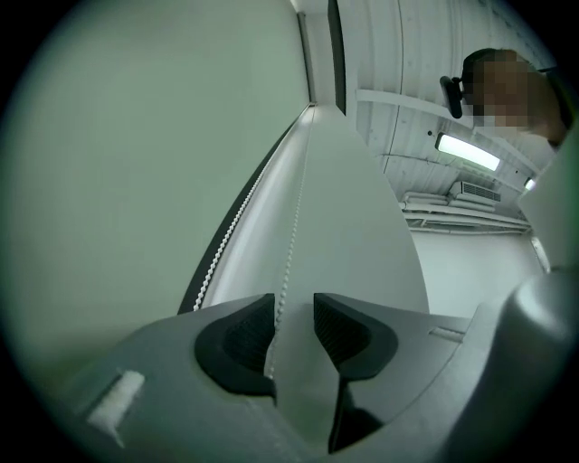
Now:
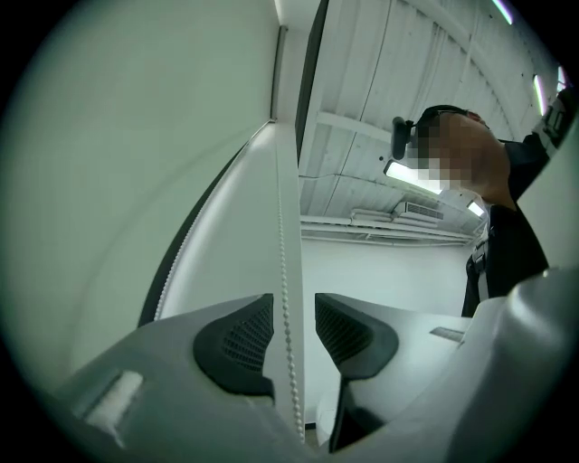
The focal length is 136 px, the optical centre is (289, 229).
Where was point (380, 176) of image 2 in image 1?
[431, 153]
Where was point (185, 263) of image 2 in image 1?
[258, 212]
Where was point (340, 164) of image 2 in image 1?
[387, 142]
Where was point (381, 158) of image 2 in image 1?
[429, 133]
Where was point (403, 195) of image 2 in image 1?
[457, 174]
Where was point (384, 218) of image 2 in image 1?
[440, 201]
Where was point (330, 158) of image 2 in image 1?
[376, 137]
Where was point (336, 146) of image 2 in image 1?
[381, 124]
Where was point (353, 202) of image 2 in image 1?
[405, 184]
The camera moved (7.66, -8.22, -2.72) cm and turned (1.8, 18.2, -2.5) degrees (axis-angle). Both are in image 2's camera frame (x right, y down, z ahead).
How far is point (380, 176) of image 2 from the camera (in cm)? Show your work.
Same point in image 1: (431, 153)
Lens distortion: too large to triangulate
Depth by eye ≈ 153.0 cm
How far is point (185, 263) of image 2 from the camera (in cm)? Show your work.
Same point in image 1: (258, 212)
Lens distortion: too large to triangulate
Depth by eye ≈ 20.2 cm
